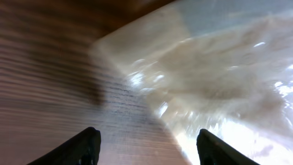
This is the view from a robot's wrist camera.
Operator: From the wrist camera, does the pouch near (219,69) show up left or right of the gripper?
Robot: From what I can see, right.
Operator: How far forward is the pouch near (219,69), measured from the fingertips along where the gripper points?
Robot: The pouch near (219,69) is 19 millimetres ahead.
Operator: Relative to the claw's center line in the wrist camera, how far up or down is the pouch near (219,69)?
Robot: 38 millimetres up relative to the gripper axis.
